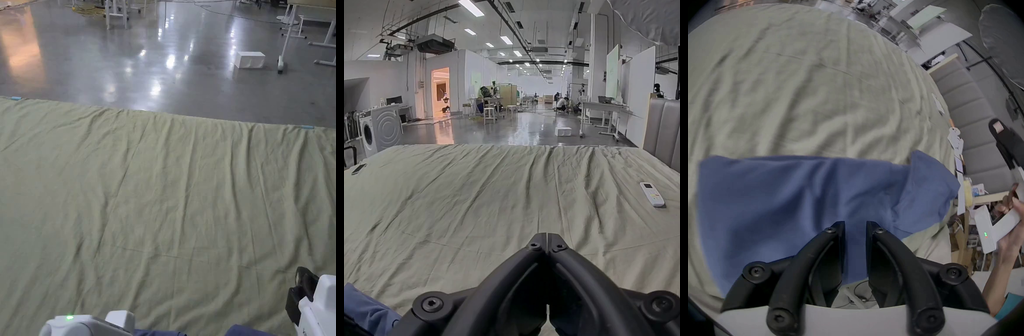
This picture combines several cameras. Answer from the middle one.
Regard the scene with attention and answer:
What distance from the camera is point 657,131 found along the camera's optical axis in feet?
2.196

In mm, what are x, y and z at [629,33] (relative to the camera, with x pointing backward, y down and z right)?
(-3850, -5242, 4139)

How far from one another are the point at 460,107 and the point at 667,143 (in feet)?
24.129

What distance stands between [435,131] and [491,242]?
4866mm

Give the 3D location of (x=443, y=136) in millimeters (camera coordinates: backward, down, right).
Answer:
(-3952, -758, -1733)

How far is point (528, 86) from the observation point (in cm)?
660.2

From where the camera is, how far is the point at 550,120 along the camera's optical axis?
4.902 meters

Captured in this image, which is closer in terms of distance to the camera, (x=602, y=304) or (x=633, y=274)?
(x=602, y=304)

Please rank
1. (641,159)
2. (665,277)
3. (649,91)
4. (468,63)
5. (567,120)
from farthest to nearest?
(468,63), (567,120), (649,91), (641,159), (665,277)

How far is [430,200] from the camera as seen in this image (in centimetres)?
50.5

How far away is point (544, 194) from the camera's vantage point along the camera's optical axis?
0.512 metres

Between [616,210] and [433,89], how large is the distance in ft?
27.241

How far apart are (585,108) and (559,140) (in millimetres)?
888

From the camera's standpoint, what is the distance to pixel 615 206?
0.407m

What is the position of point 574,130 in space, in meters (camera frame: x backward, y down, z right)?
(-3.652, -0.890, 1.460)

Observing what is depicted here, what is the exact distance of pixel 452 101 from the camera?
6.818m

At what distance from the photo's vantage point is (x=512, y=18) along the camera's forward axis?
5.401 meters

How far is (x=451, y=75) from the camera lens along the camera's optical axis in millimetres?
6363

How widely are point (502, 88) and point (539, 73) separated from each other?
1.750 m

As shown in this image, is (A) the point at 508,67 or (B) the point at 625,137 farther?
(A) the point at 508,67

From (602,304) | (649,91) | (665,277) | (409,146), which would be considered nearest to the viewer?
(602,304)

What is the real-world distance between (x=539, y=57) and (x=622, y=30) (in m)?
3.827

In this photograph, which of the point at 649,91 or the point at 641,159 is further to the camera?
the point at 649,91
